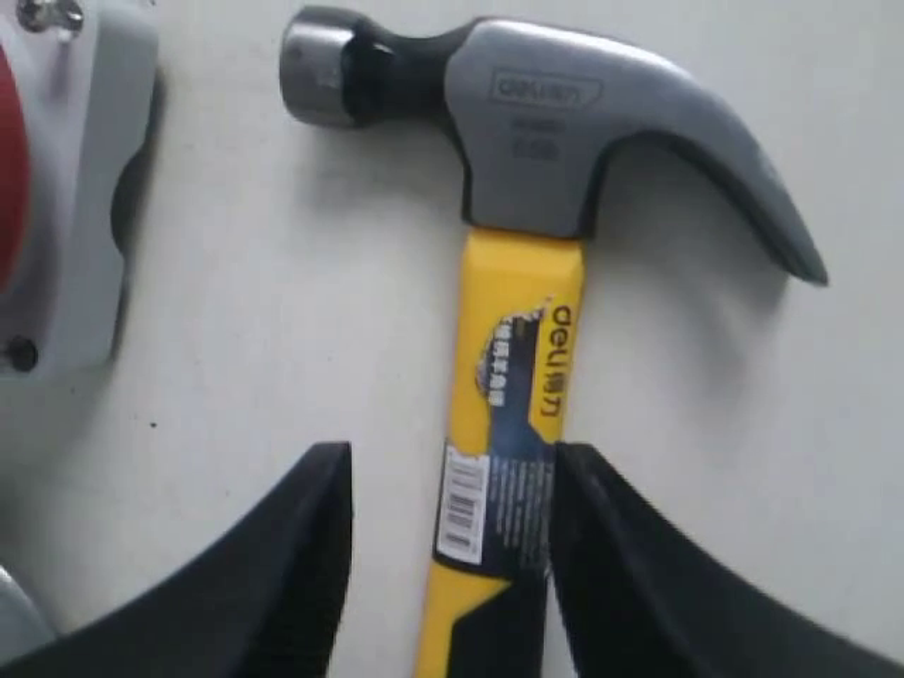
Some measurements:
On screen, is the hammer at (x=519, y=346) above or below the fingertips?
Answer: above
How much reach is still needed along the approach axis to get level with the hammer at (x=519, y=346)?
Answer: 2.0 centimeters
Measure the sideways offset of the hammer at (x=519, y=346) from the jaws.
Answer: right 1.2 centimeters
